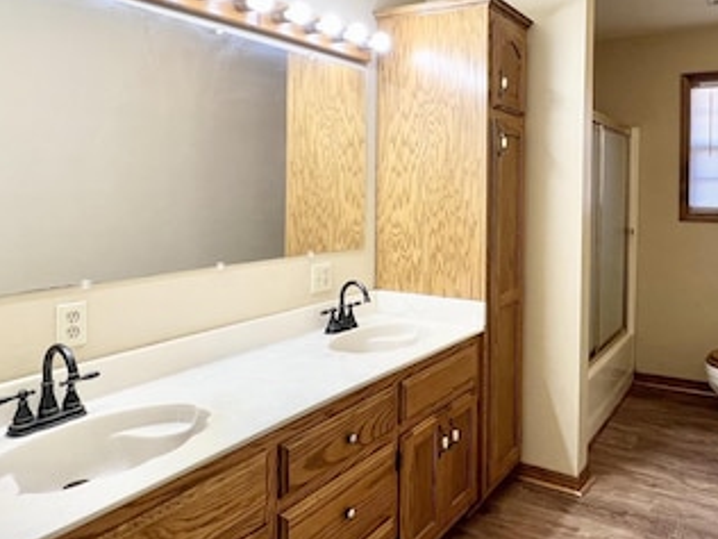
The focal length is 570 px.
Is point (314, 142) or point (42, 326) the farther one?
point (314, 142)

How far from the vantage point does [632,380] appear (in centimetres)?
376

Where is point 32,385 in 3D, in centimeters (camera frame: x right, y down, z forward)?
(-73, 25, 161)

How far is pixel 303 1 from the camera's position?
2.14 m

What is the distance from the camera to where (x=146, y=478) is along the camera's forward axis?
50.1 inches

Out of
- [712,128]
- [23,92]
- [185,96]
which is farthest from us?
[712,128]

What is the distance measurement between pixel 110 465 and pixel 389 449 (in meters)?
0.74

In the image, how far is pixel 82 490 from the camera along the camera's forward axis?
1.26 m

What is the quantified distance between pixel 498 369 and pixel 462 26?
1.44 meters

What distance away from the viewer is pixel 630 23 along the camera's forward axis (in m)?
3.16

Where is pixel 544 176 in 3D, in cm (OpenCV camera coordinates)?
(85, -43, 245)

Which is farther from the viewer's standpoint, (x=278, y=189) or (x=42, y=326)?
(x=278, y=189)

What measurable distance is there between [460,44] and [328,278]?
109cm

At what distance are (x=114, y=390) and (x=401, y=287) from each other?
1.15m

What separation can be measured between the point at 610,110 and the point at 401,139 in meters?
2.08

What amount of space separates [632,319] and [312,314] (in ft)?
8.12

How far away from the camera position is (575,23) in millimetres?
2257

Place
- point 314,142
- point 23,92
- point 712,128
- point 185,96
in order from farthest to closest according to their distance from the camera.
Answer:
1. point 712,128
2. point 314,142
3. point 185,96
4. point 23,92

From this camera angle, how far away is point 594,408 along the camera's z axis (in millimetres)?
2973

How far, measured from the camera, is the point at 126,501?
4.03 ft

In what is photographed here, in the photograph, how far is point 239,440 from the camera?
141cm

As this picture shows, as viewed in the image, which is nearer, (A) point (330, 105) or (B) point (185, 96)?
(B) point (185, 96)

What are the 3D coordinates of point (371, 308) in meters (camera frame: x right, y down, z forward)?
(0.09, 0.15, 2.59)
